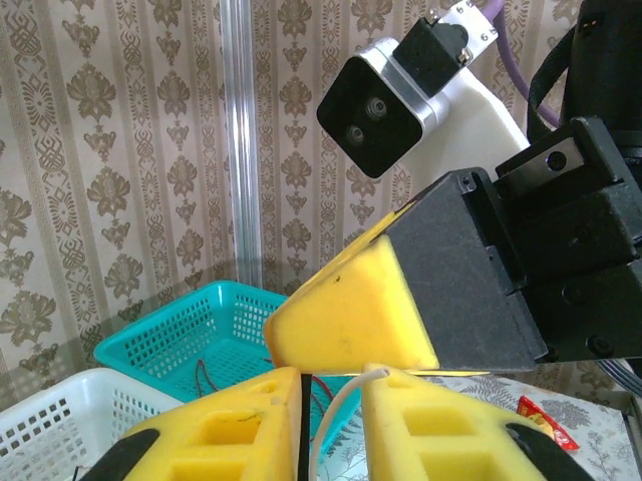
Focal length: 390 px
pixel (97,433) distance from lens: 0.47 meters
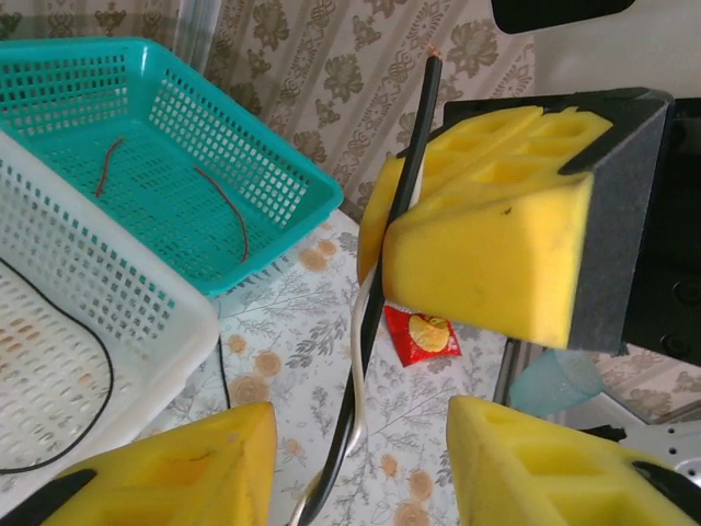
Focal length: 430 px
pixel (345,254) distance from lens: 0.62 meters
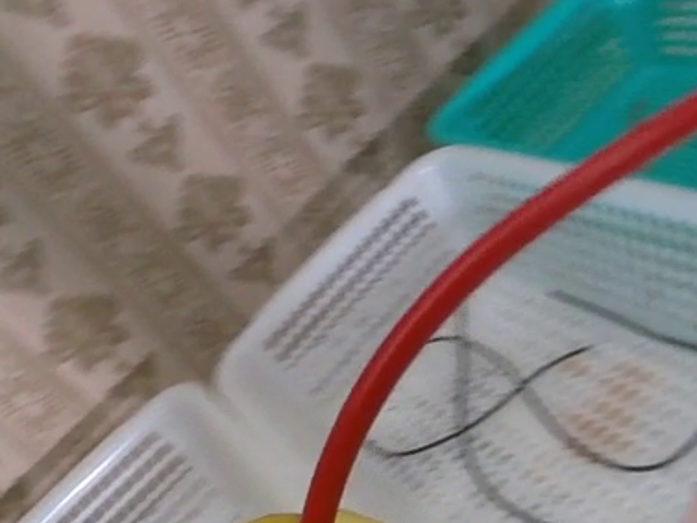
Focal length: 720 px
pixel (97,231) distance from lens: 0.54 meters
